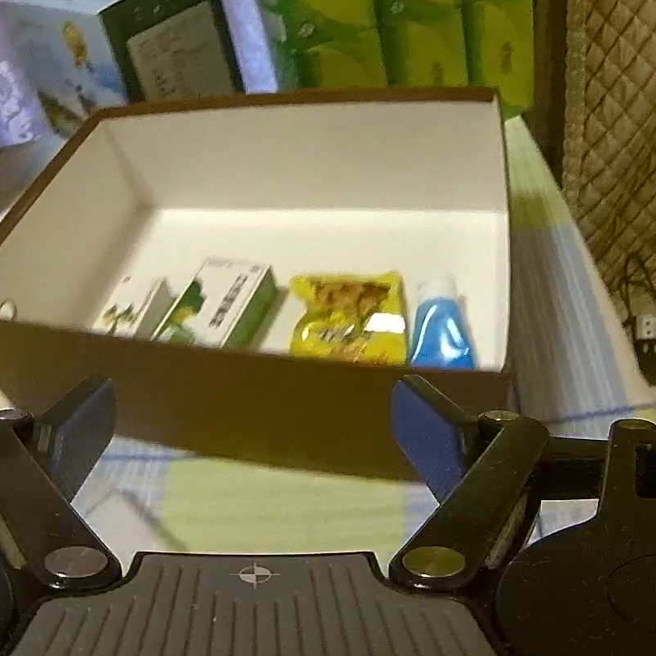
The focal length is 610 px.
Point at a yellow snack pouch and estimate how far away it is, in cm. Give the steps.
Location: (345, 316)
Opposite edges: (300, 319), (405, 319)
Size in pixels = 405 - 300 = 105 px
Real size ≈ 7.2 cm
Depth = focal length × real size / size in pixels = 610 × 7.2 / 105 = 41.8 cm
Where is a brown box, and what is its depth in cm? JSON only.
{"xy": [222, 396], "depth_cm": 30.9}
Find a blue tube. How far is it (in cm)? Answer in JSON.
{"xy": [438, 332], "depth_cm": 37.6}
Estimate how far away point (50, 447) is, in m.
0.094
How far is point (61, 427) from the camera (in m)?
0.099
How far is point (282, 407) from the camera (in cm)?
29.8
